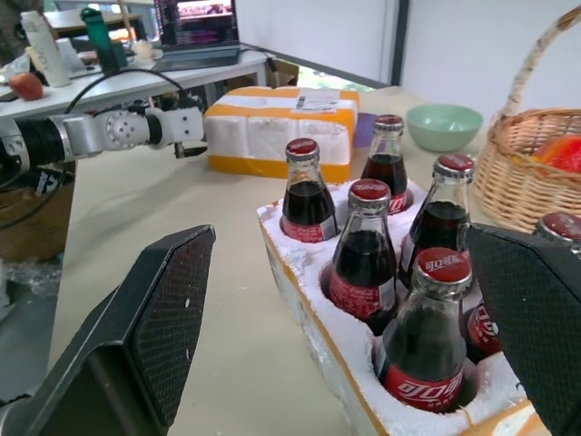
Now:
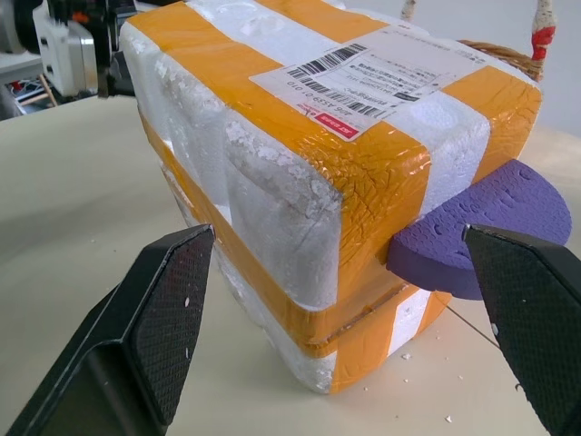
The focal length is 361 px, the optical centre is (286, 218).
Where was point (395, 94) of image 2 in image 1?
moved
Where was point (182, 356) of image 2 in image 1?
on the gripper
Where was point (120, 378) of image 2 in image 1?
on the gripper
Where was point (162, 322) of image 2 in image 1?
on the gripper
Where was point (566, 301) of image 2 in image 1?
on the gripper
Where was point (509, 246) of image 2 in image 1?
on the gripper
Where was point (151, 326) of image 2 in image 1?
on the gripper
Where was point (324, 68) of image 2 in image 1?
moved
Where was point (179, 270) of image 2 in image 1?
on the gripper
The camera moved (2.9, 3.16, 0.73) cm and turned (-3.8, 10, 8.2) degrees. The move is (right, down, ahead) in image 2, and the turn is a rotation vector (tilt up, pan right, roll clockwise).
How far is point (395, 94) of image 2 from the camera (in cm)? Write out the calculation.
Same point in image 1: it moved, so can't triangulate
Estimated depth ≈ 13.9 cm
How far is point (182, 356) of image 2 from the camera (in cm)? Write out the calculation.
Same point in image 1: it moves with the camera, so can't triangulate
Estimated depth ≈ 7.6 cm
